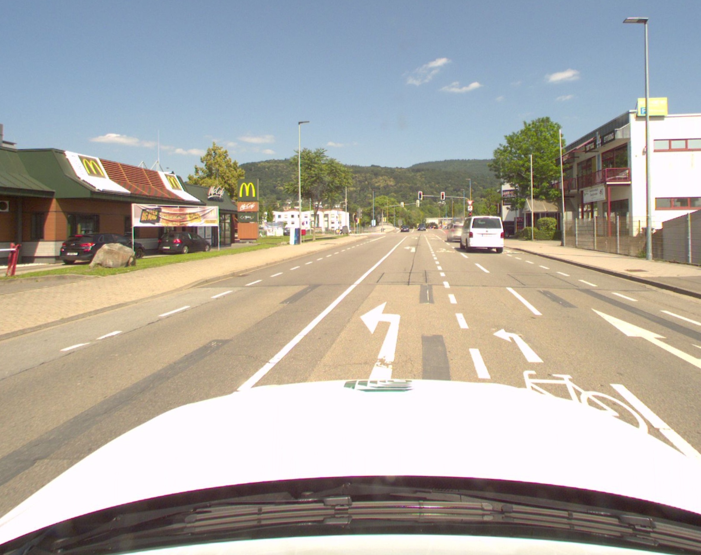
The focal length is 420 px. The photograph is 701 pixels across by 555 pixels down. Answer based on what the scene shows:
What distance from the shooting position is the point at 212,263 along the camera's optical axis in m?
16.4

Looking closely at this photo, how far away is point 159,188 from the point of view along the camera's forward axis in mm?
26616

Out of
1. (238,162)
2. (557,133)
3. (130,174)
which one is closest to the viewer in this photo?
(130,174)

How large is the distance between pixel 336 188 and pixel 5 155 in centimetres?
2442

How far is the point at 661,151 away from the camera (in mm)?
26694

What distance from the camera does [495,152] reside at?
36.9m

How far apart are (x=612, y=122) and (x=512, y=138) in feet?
27.9

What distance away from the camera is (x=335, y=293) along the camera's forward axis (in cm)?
939

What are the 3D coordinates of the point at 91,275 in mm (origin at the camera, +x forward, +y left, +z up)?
(12548, 7399, 110)

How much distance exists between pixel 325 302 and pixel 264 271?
7261mm

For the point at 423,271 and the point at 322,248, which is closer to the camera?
the point at 423,271

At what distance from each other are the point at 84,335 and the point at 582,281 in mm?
11123

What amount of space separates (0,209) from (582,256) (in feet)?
83.9

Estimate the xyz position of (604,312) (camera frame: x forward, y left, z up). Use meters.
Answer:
(7.25, -4.47, -0.59)

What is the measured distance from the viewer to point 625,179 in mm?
27397

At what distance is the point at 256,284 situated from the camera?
1170 centimetres

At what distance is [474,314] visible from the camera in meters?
7.10

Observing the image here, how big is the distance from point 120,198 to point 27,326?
649 inches

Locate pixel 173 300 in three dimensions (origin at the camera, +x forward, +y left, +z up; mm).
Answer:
(9534, 3829, -457)

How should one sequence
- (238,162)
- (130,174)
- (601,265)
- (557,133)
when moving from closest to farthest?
(601,265) < (130,174) < (557,133) < (238,162)

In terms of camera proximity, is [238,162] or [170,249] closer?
[170,249]

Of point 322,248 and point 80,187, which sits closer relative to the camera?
point 80,187

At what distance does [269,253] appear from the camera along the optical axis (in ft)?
72.6
